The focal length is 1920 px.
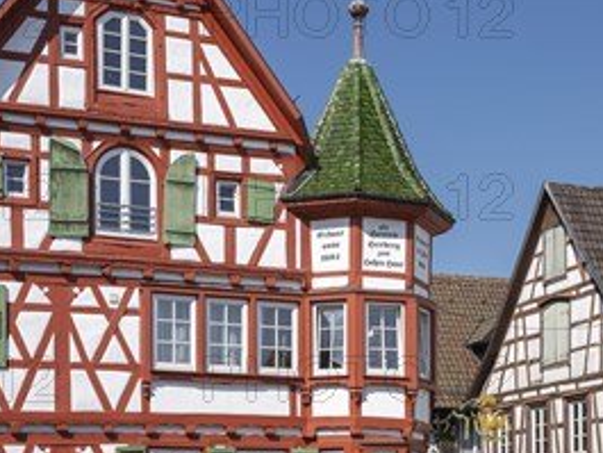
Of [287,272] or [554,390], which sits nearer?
[287,272]

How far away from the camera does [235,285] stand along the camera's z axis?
2926 centimetres

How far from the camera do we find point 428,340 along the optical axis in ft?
101

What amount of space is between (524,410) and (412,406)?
1613 centimetres

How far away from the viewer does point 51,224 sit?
28236 mm

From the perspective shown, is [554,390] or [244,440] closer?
[244,440]

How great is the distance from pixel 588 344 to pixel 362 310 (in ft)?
43.1

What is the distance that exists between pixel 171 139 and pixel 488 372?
20536 millimetres

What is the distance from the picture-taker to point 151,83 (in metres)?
29.3

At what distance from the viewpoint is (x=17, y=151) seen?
92.6 ft

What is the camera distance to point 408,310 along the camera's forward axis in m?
29.7

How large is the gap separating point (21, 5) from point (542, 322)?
19.1 m

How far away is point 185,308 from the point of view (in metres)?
29.0

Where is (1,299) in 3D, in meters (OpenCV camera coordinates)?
(-4.28, 1.04, 27.74)

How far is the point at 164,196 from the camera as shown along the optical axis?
94.9 feet

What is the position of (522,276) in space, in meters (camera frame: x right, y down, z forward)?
(5.23, 1.19, 45.27)

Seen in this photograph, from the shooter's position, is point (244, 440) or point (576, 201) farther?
point (576, 201)

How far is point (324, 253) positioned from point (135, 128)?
3496 mm

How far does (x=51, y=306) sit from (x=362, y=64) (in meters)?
6.97

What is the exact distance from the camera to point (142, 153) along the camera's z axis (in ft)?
94.9

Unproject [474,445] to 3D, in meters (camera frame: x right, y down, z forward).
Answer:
(4.68, 5.92, 51.71)
